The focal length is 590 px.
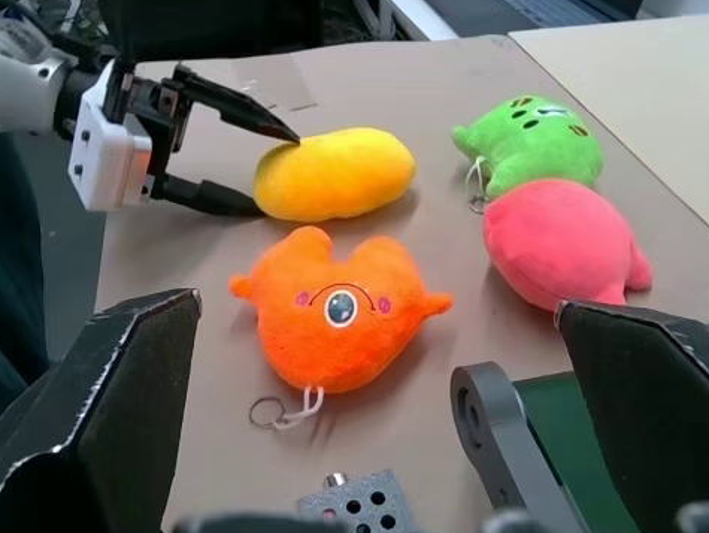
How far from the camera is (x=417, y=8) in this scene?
1.02 m

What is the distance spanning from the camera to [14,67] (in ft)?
1.07

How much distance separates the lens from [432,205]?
0.41 meters

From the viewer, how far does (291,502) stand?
247 mm

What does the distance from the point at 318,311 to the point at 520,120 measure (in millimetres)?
211

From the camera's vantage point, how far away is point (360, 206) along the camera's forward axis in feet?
1.24

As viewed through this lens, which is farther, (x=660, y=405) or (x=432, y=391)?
(x=432, y=391)

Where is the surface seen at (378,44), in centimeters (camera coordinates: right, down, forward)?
(2.5, -23.1, 61.8)

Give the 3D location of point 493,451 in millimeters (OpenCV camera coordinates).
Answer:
(48, 65, 205)

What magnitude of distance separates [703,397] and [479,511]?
0.20 meters

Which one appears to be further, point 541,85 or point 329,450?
point 541,85

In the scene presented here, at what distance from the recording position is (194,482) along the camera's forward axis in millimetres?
253

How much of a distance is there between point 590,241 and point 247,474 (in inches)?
8.05

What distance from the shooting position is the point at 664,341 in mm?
74

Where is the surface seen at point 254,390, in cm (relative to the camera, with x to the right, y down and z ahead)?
(-5.0, 6.1, 29.0)

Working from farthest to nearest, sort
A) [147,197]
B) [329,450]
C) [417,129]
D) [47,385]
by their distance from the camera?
[417,129] → [147,197] → [329,450] → [47,385]

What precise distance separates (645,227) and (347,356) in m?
0.24

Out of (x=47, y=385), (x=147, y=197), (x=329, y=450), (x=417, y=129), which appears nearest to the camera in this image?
(x=47, y=385)

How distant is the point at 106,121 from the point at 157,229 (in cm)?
9.6

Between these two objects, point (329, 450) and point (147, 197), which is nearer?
point (329, 450)

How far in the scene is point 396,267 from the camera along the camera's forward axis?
0.30 meters

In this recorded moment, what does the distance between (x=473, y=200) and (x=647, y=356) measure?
34.6 cm

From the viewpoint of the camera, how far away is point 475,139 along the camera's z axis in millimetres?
406
